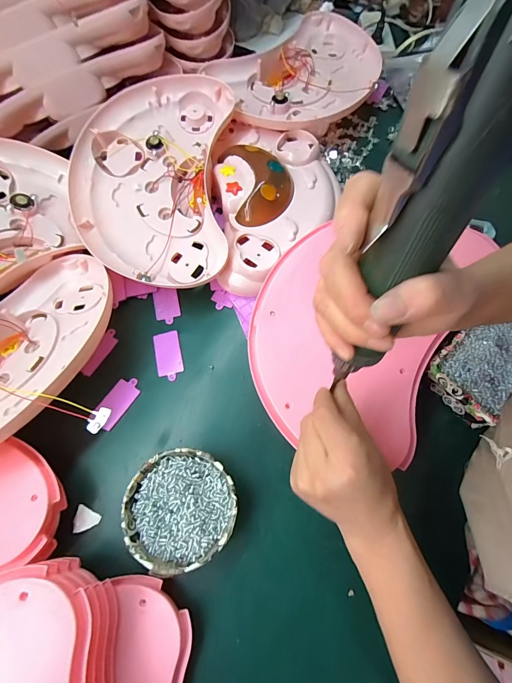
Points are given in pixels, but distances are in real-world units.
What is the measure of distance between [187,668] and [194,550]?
0.108 metres

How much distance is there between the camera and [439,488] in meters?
0.394

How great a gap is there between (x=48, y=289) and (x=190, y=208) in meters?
0.230

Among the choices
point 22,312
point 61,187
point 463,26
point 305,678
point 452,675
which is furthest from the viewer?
point 61,187

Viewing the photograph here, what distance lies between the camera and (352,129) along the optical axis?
0.600 m

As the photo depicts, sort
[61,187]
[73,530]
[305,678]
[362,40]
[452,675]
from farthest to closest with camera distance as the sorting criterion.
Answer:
[362,40]
[61,187]
[73,530]
[305,678]
[452,675]

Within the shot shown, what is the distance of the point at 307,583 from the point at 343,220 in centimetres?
36.6

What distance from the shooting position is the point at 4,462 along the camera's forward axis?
1.188 ft

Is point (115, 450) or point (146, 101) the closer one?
point (115, 450)

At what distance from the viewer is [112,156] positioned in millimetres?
535

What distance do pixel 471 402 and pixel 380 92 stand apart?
0.616 m

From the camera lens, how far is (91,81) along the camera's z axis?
539mm

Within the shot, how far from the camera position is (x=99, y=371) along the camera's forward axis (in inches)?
17.45

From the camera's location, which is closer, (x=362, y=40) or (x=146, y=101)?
(x=146, y=101)

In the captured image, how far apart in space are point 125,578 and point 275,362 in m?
0.265

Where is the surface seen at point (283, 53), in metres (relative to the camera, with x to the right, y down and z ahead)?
(0.053, -0.514, 0.609)

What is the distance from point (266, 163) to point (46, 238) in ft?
1.100

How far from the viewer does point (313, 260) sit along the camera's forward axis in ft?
1.318

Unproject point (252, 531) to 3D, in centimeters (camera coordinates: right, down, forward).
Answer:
(-0.3, 21.3, 35.7)

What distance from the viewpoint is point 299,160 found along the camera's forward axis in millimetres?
521

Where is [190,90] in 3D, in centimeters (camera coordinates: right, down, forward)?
(-10.0, -39.0, 53.8)

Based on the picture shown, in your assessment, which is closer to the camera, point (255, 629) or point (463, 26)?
point (463, 26)

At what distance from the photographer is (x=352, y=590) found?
327mm
